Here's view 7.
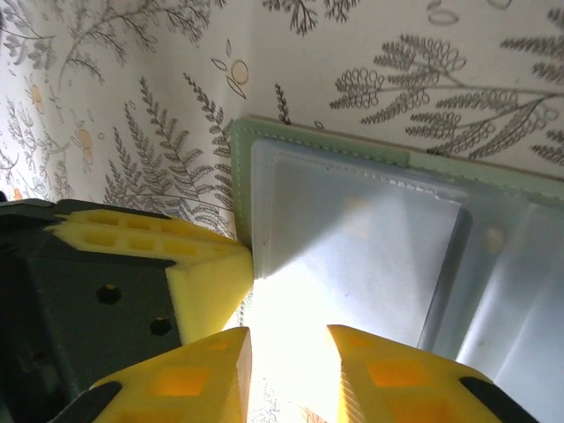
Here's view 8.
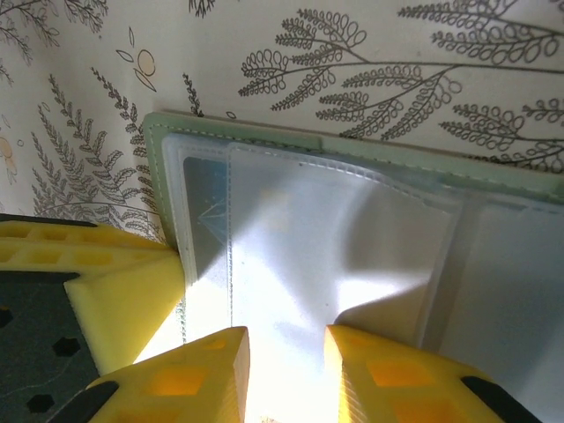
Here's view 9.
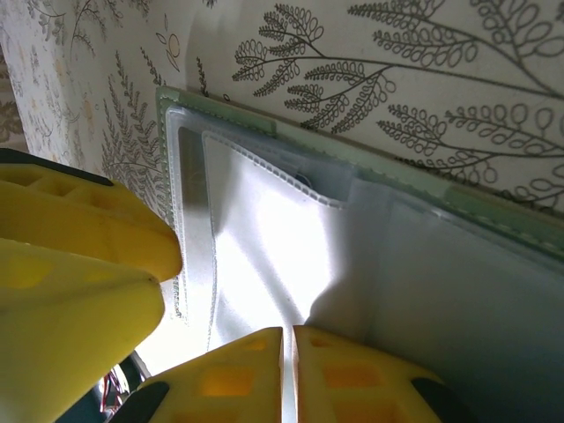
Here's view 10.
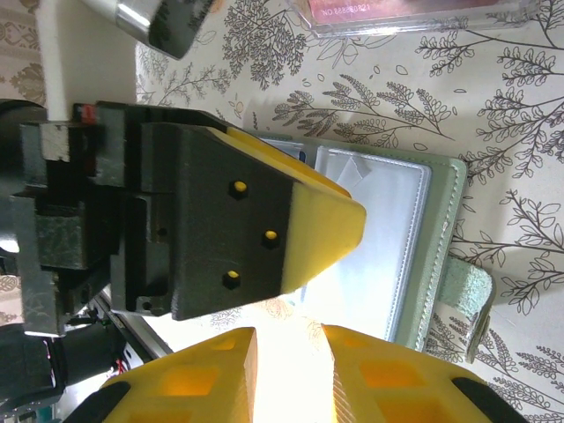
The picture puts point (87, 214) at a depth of 3 inches.
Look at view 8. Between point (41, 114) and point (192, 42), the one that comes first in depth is point (192, 42).
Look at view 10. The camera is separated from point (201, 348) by 3 inches.
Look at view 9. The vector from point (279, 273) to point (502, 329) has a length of 2 inches.
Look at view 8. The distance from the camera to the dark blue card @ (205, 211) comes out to 4 inches.
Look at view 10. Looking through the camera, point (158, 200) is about 4 inches away.
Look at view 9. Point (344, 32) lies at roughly 3 inches from the camera.
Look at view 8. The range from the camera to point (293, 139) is 3 inches.
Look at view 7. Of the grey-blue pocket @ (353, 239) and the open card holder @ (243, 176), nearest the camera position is the grey-blue pocket.
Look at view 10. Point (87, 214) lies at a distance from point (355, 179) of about 5 inches.
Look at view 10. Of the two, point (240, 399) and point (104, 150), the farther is point (104, 150).
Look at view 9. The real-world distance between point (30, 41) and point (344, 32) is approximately 13 inches.
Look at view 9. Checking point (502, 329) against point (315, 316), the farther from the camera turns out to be point (315, 316).
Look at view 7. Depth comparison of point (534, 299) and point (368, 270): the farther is point (368, 270).
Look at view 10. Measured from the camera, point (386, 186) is 6 inches away.
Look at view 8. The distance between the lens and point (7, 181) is 7 inches.
